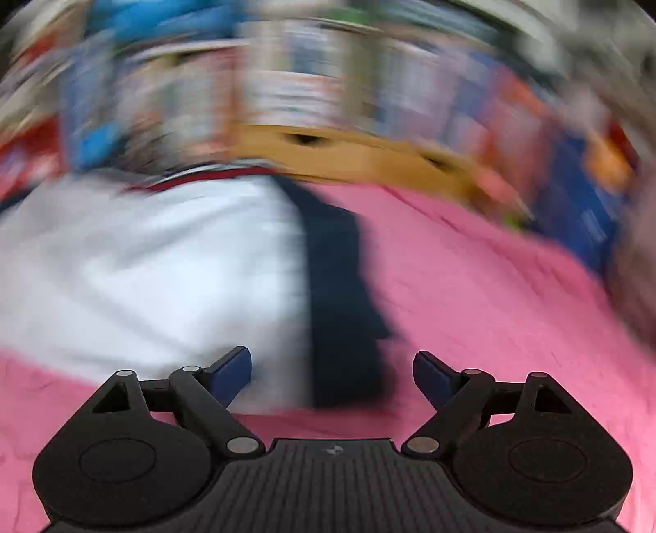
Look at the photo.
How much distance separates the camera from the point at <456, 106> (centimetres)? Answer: roughly 46.8 cm
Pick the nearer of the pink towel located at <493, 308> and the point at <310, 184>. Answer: the pink towel located at <493, 308>
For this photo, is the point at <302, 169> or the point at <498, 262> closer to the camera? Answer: the point at <498, 262>
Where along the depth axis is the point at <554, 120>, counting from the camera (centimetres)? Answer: roughly 29.9 cm
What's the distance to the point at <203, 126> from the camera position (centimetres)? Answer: roughly 45.1 cm
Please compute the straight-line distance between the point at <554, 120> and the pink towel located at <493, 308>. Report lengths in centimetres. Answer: roughly 29.9 cm
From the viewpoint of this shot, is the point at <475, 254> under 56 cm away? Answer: yes
